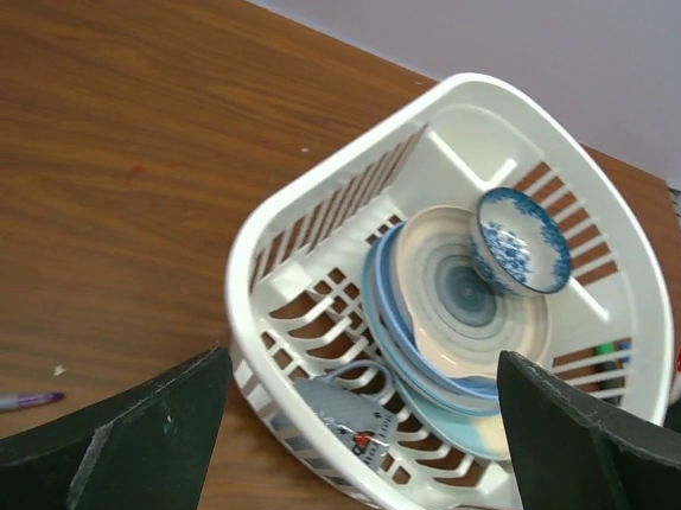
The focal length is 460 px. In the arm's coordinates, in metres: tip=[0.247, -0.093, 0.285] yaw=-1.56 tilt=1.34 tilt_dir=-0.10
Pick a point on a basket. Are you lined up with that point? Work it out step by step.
Basket: at (472, 136)
Where the gripper would land if it went straight down: (229, 459)
Error right in the image ≈ 0.188 m
Error up in the image ≈ 0.323 m
Image right, in the arm's axes = (cos(yaw), sin(yaw)) = (cos(-1.56), sin(-1.56)) = (0.011, -1.000)
Image up, in the arm's axes = (-sin(yaw), cos(yaw)) = (1.000, 0.011)
Move = error right × image right + error up × image up = 0.188 × (0.011, -1.000) + 0.323 × (1.000, 0.011) = (0.325, -0.184) m
Goal = tip + move = (0.247, -0.093) + (0.325, -0.184) = (0.572, -0.277) m
Length of the move = √(0.325² + (-0.184)²) = 0.373 m
Lined up (within 0.02 m)? 0.373 ≥ 0.02, so no
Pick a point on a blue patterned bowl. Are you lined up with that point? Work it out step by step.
Blue patterned bowl: at (520, 252)
Where the gripper would land if it went straight down: (229, 459)
Error right in the image ≈ 0.261 m
Error up in the image ≈ 0.215 m
Image right, in the arm's axes = (cos(yaw), sin(yaw)) = (cos(-1.56), sin(-1.56)) = (0.011, -1.000)
Image up, in the arm's axes = (-sin(yaw), cos(yaw)) = (1.000, 0.011)
Move = error right × image right + error up × image up = 0.261 × (0.011, -1.000) + 0.215 × (1.000, 0.011) = (0.218, -0.259) m
Goal = tip + move = (0.247, -0.093) + (0.218, -0.259) = (0.465, -0.352) m
Length of the move = √(0.218² + (-0.259)²) = 0.339 m
Lined up (within 0.02 m)? 0.339 ≥ 0.02, so no
